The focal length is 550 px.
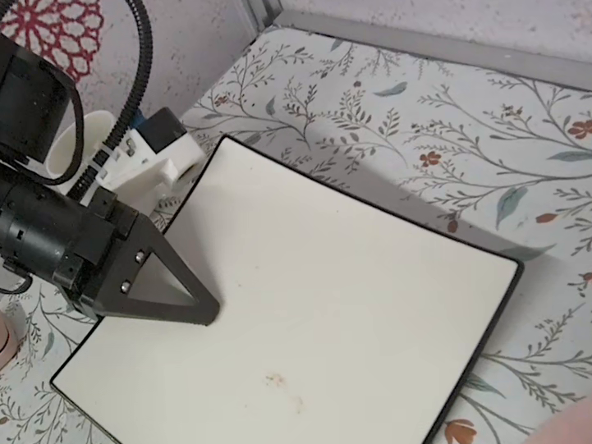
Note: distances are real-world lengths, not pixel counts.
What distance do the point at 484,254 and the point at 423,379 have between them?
0.083 metres

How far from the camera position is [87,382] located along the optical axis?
388 mm

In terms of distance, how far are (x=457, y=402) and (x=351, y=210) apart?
138 millimetres

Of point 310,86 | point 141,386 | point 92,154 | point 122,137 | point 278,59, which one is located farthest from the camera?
point 278,59

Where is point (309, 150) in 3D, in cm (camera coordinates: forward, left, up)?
(51.4, -0.7, 5.6)

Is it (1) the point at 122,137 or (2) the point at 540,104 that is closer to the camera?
(1) the point at 122,137

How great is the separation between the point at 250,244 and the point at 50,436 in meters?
0.225

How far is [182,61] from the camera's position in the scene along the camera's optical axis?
70.6cm

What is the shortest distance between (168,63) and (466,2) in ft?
1.110

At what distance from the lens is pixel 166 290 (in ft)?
1.210

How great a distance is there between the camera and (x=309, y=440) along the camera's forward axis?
1.080 feet

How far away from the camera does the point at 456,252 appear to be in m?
0.372

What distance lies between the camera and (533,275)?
364 millimetres

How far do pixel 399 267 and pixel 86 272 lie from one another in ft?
0.659

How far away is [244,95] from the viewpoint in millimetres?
612

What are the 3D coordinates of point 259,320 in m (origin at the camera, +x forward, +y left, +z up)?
(0.374, 0.027, -0.064)

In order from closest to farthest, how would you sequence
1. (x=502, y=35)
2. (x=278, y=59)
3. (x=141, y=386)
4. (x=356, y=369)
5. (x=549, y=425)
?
(x=549, y=425) → (x=356, y=369) → (x=141, y=386) → (x=502, y=35) → (x=278, y=59)

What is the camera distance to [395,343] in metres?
0.349

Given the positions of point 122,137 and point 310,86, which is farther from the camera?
point 310,86

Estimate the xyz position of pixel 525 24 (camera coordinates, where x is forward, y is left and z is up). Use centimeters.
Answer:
(50.6, -17.0, 14.0)

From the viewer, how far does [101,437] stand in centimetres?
39.6

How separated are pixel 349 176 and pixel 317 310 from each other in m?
0.138

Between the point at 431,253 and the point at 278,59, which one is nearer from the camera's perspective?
the point at 431,253
